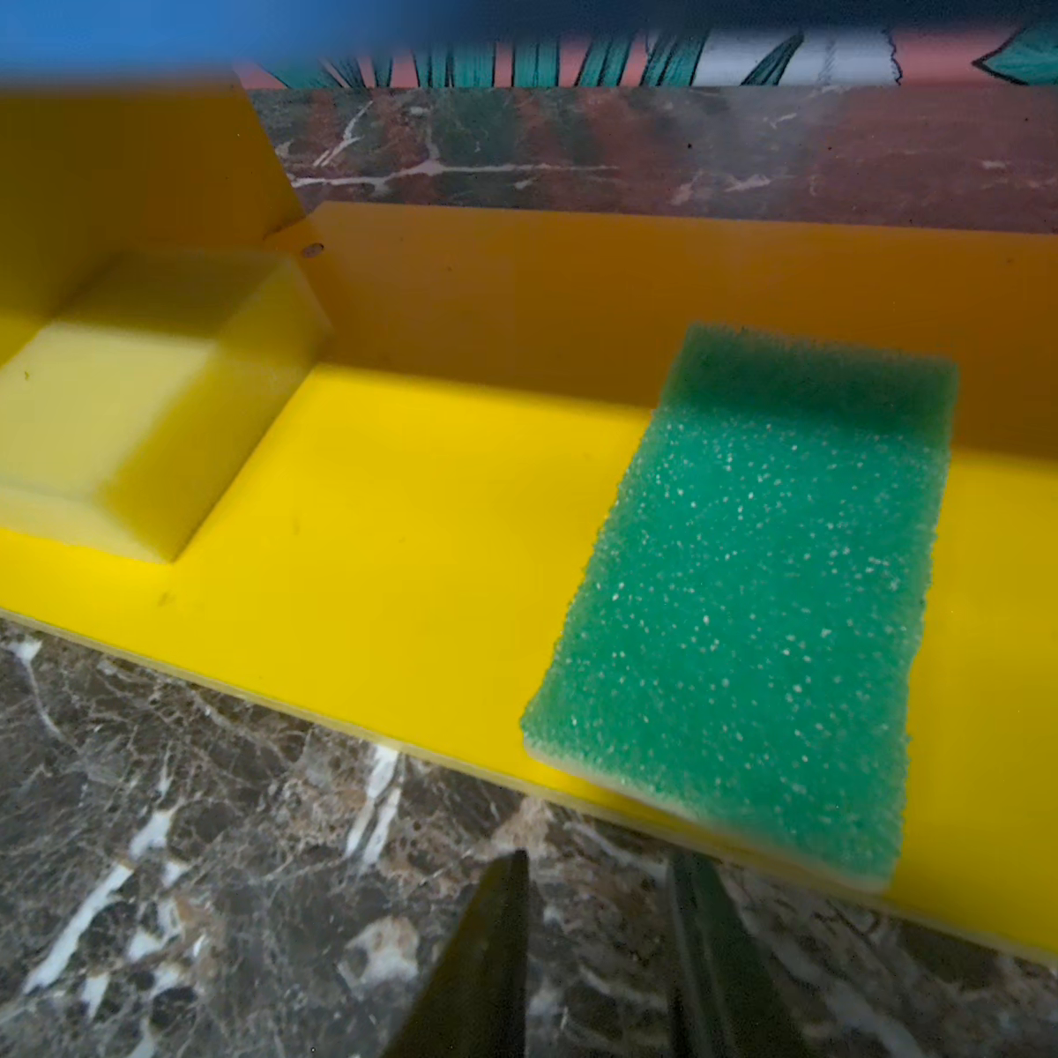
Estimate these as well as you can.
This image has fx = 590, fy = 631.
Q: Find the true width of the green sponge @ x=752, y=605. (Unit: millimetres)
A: 66 mm
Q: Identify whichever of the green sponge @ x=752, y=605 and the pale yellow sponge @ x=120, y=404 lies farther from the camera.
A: The pale yellow sponge
